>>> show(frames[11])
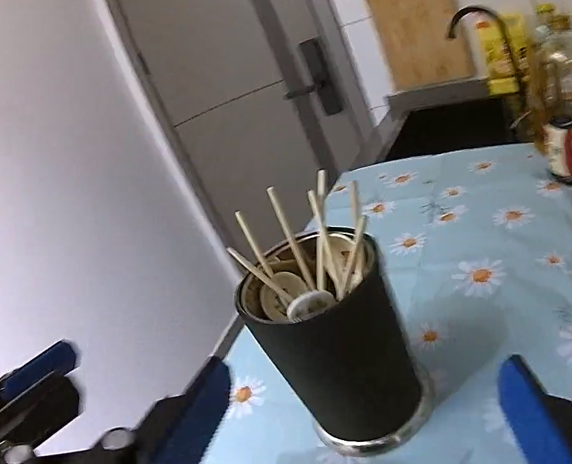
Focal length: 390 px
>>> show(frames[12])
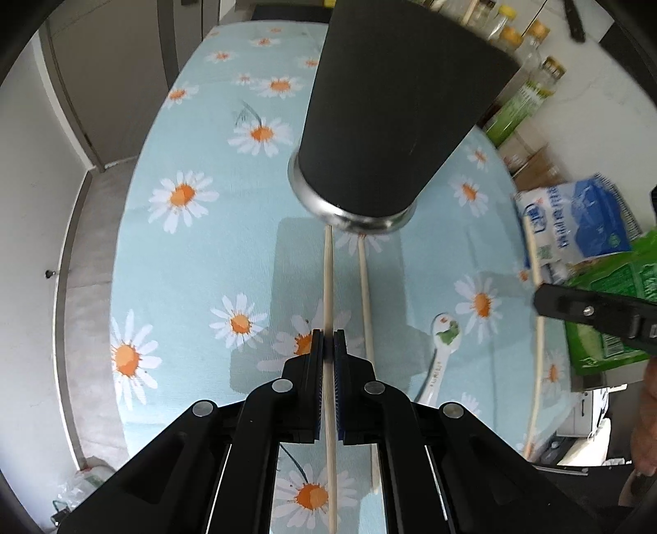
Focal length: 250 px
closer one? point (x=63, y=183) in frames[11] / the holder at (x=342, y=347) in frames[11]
holder at (x=342, y=347) in frames[11]

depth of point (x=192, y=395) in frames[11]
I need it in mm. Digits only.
95

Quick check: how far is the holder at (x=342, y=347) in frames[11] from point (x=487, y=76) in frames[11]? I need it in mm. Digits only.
1080

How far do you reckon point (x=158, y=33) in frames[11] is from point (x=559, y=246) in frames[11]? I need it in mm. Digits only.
1582

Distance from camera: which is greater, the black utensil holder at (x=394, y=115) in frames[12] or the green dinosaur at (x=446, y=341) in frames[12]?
green dinosaur

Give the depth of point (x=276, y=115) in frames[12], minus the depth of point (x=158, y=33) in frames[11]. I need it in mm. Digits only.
-1168

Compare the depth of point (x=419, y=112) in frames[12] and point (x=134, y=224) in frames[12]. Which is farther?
point (x=134, y=224) in frames[12]

